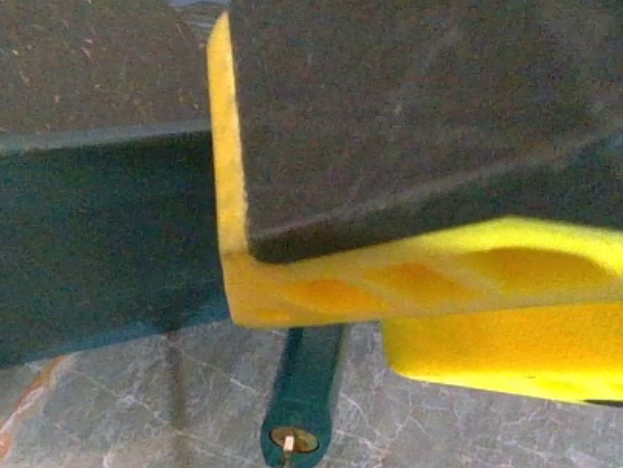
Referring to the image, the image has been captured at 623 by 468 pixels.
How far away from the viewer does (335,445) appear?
151 mm

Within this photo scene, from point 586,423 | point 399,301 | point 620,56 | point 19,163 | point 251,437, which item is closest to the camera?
point 620,56

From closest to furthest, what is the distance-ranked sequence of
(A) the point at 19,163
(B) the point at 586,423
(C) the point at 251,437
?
1. (A) the point at 19,163
2. (C) the point at 251,437
3. (B) the point at 586,423

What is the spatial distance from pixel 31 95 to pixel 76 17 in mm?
22

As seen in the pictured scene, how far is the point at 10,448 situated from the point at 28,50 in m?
0.085

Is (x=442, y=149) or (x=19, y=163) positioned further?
(x=19, y=163)

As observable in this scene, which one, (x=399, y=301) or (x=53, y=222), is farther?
(x=53, y=222)

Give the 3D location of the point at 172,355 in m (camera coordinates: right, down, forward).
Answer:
(-0.036, 0.031, 0.152)

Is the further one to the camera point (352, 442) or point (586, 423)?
point (586, 423)

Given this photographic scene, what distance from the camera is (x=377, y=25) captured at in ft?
0.167

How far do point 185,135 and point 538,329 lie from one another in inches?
2.50

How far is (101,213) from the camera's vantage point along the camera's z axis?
101 millimetres

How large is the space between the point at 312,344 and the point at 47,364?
0.250 ft

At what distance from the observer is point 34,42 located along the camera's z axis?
0.100m

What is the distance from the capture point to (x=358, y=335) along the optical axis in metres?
0.174

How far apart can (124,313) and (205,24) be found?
0.212 ft

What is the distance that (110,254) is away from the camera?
11.2 cm

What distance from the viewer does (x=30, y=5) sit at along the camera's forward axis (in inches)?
4.11

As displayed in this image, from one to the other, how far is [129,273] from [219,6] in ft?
0.182

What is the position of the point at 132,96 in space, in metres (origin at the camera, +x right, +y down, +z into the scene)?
(-0.029, -0.022, 0.100)

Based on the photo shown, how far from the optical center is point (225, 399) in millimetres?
149

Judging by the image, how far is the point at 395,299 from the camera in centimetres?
6.2

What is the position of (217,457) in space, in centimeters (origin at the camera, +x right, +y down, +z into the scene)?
(-2.2, 5.3, 14.0)
